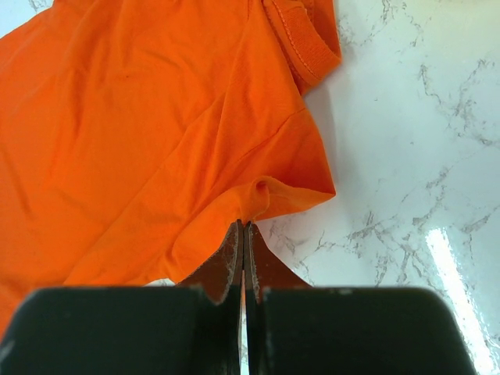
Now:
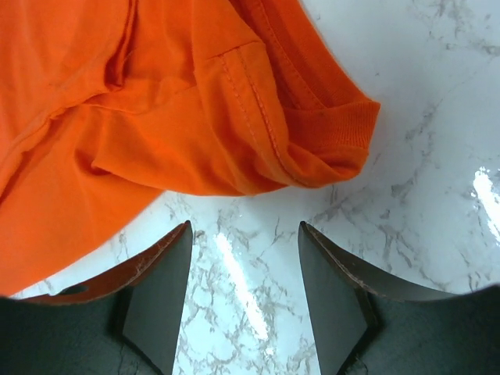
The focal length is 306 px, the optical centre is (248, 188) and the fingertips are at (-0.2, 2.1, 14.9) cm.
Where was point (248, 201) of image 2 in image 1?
[300, 216]
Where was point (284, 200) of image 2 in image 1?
[331, 219]
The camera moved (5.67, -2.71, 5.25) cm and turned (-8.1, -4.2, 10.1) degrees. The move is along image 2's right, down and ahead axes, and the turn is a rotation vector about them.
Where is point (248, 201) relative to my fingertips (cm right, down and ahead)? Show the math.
Same point in image 1: (300, 216)
Lens distortion: small
Corrected for the turn = (300, 216) rotated by (8.1, 4.2, -10.1) degrees = (324, 161)
Disparity in x = 324 - 248 = 76 px
Pixels from centre = 324 - 248 = 76 px
Depth = (focal length * move right - pixels from centre * move ahead) / disparity = (306 * 5.67 - 76 * 5.25) / 76 = (1735.02 - 399) / 76 = 1336.02 / 76 = 17.6 cm
Right of the camera = (x - centre x) * depth / focal length = (248 - 248) * 17.6 / 306 = 0.0 cm
Down from the camera = (y - centre y) * depth / focal length = (201 - 188) * 17.6 / 306 = 0.7 cm
Offset = (right, down, depth) - fingertips = (0.0, 0.7, 17.6) - (-0.2, 2.1, 14.9) = (0.2, -1.4, 2.7) cm
Is that point where the fingertips would close? no
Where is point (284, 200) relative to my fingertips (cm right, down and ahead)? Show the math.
Same point in image 1: (331, 219)
Lens distortion: small
Corrected for the turn = (331, 219) rotated by (8.1, 4.2, -10.1) degrees = (356, 159)
Disparity in x = 356 - 284 = 72 px
Pixels from centre = 356 - 248 = 108 px
Depth = (focal length * move right - pixels from centre * move ahead) / disparity = (306 * 5.67 - 108 * 5.25) / 72 = (1735.02 - 567) / 72 = 1168.02 / 72 = 16.2 cm
Right of the camera = (x - centre x) * depth / focal length = (284 - 248) * 16.2 / 306 = 1.9 cm
Down from the camera = (y - centre y) * depth / focal length = (200 - 188) * 16.2 / 306 = 0.6 cm
Offset = (right, down, depth) - fingertips = (1.9, 0.6, 16.2) - (-0.2, 2.1, 14.9) = (2.1, -1.5, 1.3) cm
Is that point where the fingertips would close? no
